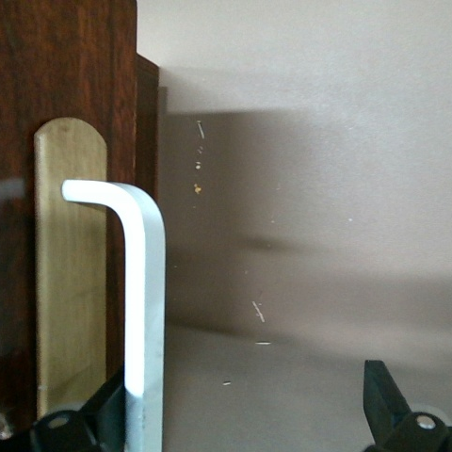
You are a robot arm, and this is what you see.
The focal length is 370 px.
Where does the white handle near x=141, y=301 sit relative to the end effector, in its frame, along all three axes? Tell me briefly.
Looks like 1.4 inches left, 1.7 inches up and 1.6 inches back.
